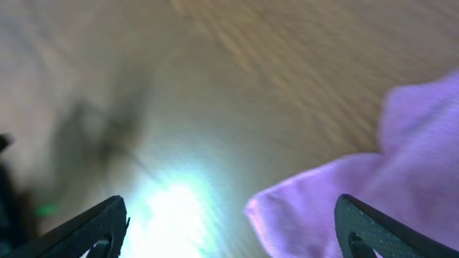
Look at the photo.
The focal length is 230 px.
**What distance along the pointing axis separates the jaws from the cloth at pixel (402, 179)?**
114mm

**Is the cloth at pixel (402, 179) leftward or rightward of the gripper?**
right

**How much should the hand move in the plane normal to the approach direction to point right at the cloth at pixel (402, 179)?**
right 171mm / down 69mm

